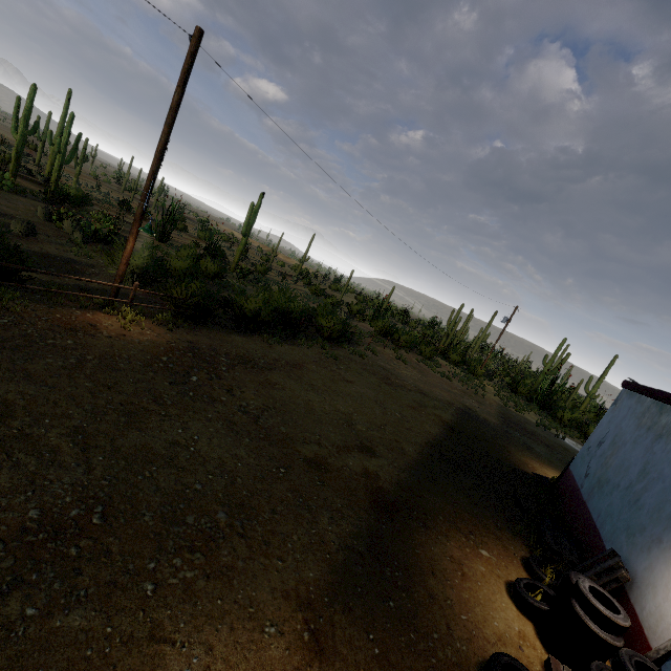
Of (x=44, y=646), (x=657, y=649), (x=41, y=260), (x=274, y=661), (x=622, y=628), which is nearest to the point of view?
(x=44, y=646)

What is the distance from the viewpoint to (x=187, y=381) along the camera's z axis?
7547 mm

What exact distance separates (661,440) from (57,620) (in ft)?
33.8

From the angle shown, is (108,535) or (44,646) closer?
(44,646)

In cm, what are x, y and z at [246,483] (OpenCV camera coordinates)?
(-139, 232, 525)

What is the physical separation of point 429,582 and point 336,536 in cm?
156

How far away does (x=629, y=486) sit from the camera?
24.1ft

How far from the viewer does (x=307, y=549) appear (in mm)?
4629

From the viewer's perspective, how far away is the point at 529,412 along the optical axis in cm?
2964

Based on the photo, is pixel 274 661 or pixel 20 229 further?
pixel 20 229

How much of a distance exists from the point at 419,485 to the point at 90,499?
6173 mm

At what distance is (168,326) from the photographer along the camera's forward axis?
995cm

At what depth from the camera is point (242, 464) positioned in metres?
5.60

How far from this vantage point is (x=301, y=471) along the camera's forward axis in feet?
20.3

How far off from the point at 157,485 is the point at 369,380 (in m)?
10.7

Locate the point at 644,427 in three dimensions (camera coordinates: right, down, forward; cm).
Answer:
(754, 224, 820)

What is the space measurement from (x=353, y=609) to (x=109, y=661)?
2.56m

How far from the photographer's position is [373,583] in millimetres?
4574

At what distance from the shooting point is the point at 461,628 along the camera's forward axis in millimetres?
4520

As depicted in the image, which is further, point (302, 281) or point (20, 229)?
point (302, 281)

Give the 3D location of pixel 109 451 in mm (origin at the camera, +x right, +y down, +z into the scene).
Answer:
(-3159, 1620, 4691)

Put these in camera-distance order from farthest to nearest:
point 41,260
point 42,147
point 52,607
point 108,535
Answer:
point 42,147
point 41,260
point 108,535
point 52,607

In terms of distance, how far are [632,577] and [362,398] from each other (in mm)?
7240
